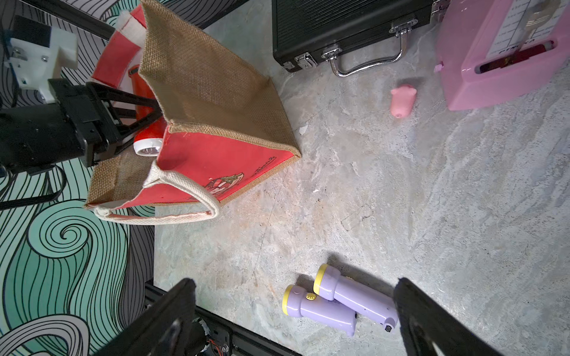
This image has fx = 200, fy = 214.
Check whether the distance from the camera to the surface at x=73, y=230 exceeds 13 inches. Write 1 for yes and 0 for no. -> 1
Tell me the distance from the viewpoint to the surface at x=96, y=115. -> The depth is 22.0 centimetres.
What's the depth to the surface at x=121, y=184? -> It's 32.4 centimetres away.
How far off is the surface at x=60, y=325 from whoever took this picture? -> Estimated at 50.7 centimetres.
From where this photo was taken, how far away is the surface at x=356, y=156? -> About 33.8 centimetres from the camera.
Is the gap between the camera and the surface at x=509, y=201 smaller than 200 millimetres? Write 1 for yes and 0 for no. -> 0
